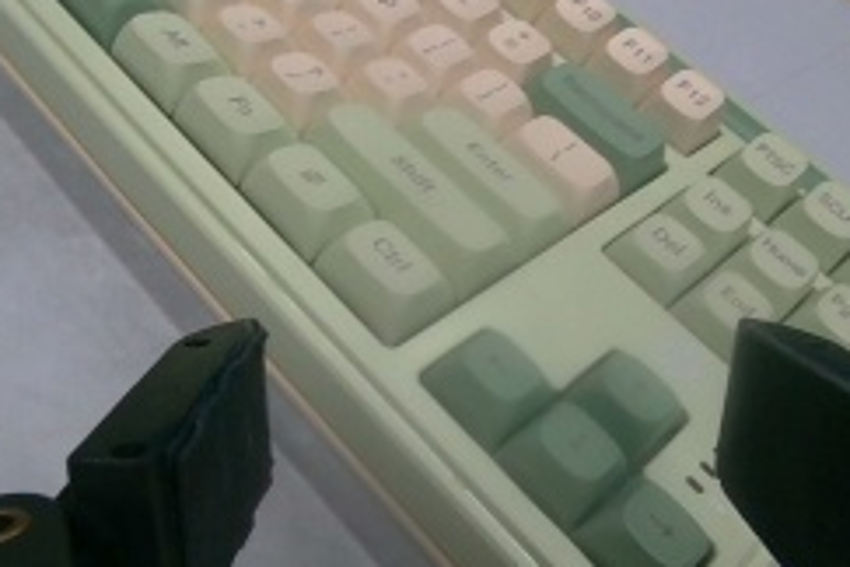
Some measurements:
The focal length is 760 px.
Query: What's the actual width across the Ctrl key near (390, 281)?
Result: 21 mm
Query: how far away is the keyboard near (445, 176) from the camera in this shot
Result: 158 mm
Query: I want to know how far the Ctrl key near (390, 281) is from the camera.
Result: 139 mm
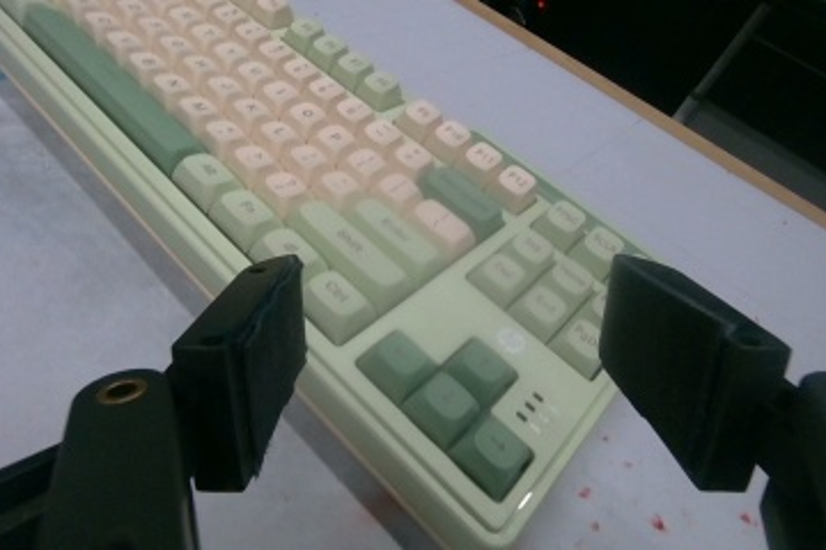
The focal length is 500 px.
Query: how far away is the keyboard near (262, 143) from the camera in this shot
Result: 204 mm
Query: I want to know how far the Ctrl key near (338, 310) is from the camera.
Result: 155 mm
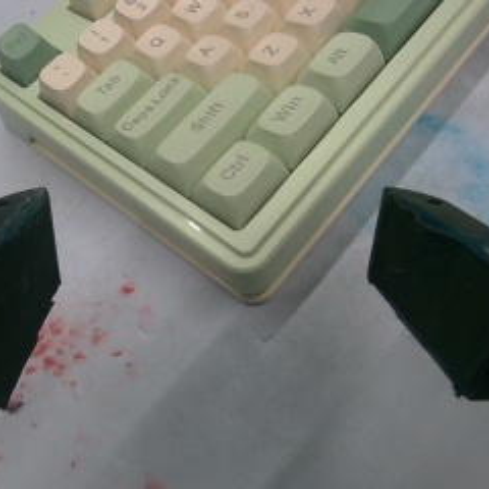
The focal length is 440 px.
Query: how far away is the keyboard near (223, 109) from the camera in this shot
Result: 129 mm
Query: I want to know how far the Ctrl key near (237, 186) is from the camera.
Result: 116 mm
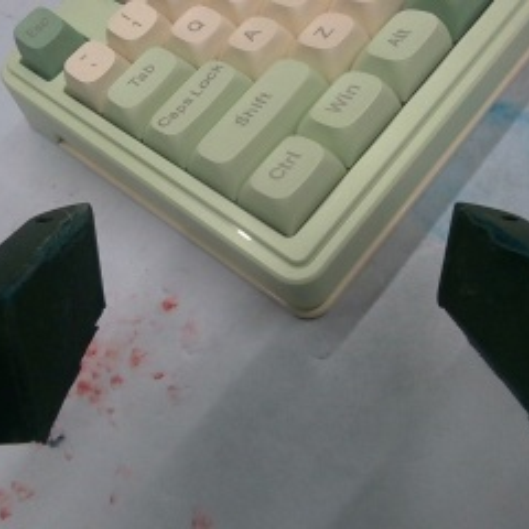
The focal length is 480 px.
Query: how far away is the Ctrl key near (287, 188) from the camera in this shot
Result: 111 mm
Query: I want to know how far the keyboard near (274, 115) is from the camera.
Result: 121 mm
